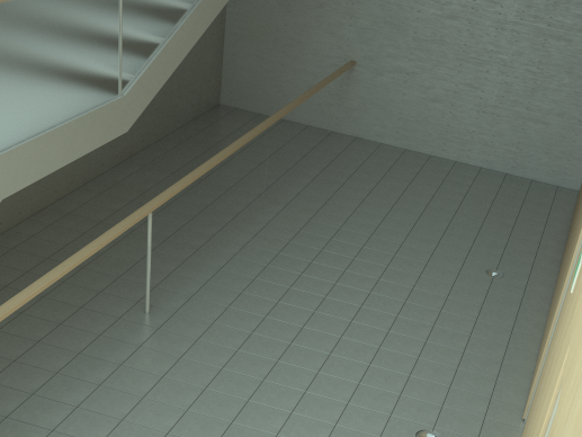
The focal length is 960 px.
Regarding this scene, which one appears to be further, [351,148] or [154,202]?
[351,148]

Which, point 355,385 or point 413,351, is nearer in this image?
point 355,385

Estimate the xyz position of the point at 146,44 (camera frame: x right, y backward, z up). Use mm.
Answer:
(-965, -7255, 1105)

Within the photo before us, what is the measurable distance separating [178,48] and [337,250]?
256 cm

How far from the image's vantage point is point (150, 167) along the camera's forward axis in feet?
35.6

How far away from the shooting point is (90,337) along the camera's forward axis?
727cm

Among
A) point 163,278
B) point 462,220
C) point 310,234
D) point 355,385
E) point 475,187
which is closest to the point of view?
point 355,385

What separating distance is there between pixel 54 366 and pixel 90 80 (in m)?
1.87

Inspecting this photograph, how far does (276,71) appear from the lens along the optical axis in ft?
42.8

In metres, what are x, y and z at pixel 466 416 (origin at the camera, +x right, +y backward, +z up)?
(1.28, -6.87, -1.38)

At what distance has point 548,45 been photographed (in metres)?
11.9

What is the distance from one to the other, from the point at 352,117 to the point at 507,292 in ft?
14.5

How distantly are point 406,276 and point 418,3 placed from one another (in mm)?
4292

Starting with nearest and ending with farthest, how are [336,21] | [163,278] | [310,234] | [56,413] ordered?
[56,413]
[163,278]
[310,234]
[336,21]

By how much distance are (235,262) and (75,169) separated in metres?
2.04

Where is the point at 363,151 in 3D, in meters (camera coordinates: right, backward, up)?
(0.88, -12.44, 0.76)

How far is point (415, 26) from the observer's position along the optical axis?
486 inches

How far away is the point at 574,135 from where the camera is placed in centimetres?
1208

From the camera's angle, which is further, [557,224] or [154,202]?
[557,224]

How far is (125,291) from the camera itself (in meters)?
8.06

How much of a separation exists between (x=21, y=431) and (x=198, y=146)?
6.07 metres

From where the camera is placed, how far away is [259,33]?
12978mm

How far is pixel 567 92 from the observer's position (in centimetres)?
1198
